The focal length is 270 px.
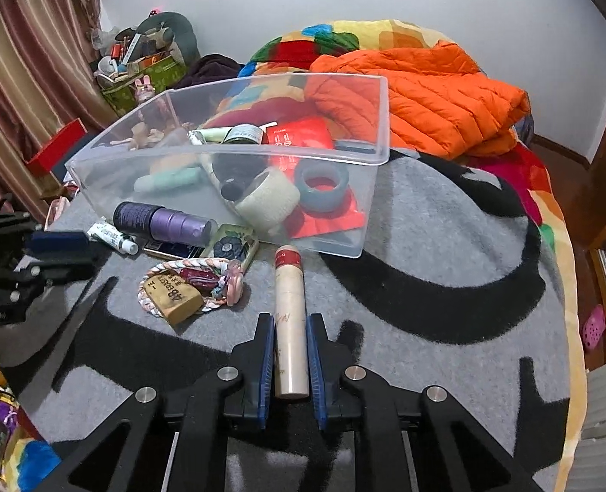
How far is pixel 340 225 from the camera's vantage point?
145mm

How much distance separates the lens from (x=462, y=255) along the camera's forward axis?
15.7 centimetres

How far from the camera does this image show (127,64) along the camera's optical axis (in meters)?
1.170

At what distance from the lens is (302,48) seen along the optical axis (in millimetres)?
642

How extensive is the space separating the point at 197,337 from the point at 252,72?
79.6 centimetres

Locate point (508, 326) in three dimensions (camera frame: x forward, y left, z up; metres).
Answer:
(0.120, -0.126, -0.047)

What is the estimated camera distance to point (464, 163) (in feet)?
1.332

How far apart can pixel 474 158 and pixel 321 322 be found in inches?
18.90

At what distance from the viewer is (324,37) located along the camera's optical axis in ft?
2.111

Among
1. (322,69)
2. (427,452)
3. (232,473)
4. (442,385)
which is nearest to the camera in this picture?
(427,452)

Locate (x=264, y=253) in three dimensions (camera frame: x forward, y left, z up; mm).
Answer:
(170, 25, -5)

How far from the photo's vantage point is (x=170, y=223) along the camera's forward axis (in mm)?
157

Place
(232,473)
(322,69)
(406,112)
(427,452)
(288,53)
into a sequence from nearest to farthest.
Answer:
(427,452) → (232,473) → (406,112) → (322,69) → (288,53)

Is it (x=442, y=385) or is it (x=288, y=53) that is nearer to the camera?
(x=442, y=385)

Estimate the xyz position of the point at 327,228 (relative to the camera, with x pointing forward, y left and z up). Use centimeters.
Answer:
(14.9, -1.4, 1.0)

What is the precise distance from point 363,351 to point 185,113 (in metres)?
0.319

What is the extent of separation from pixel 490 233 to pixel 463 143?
274mm

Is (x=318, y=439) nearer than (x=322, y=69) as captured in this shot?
Yes

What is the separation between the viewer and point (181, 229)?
156mm

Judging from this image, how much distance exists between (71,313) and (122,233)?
8.1cm

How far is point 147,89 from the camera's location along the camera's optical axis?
898 millimetres

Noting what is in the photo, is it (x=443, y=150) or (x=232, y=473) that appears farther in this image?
(x=443, y=150)
